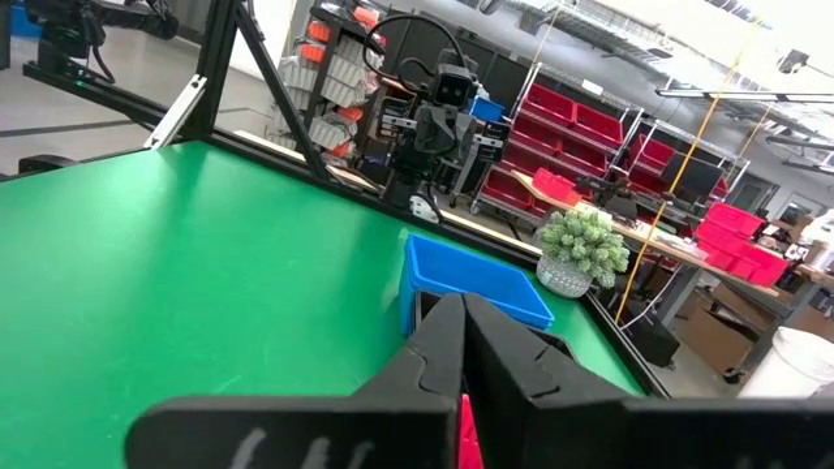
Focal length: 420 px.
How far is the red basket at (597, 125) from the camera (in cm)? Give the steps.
Real span ≈ 50.9 cm
Edges: (576, 118), (622, 136)
Span in the image = √((622 - 576)² + (136 - 118)²) = 49 px
Depth = focal length × real span / span in the image = 420 × 50.9 / 49 = 436.3 cm
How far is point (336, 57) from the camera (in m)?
2.605
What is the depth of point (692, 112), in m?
4.506
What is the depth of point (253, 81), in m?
3.581
